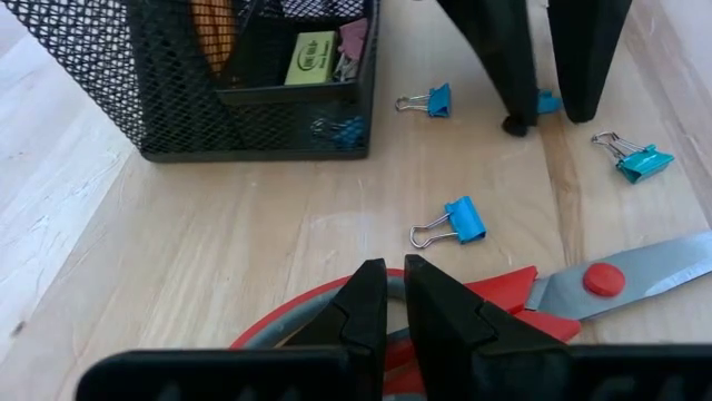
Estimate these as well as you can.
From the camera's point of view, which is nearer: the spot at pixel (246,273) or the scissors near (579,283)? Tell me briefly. Should be the scissors near (579,283).
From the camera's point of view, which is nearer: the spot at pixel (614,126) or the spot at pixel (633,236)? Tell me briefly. Should be the spot at pixel (633,236).
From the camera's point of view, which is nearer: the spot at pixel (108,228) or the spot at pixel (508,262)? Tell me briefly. Should be the spot at pixel (508,262).
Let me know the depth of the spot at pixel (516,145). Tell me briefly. Approximately 15.0 cm.
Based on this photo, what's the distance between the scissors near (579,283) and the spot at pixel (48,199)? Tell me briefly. Straight line: 22.2 cm.
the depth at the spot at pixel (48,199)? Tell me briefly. It's 16.6 cm away.
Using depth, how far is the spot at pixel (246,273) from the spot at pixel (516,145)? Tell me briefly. Roughly 12.0 cm in a straight line.
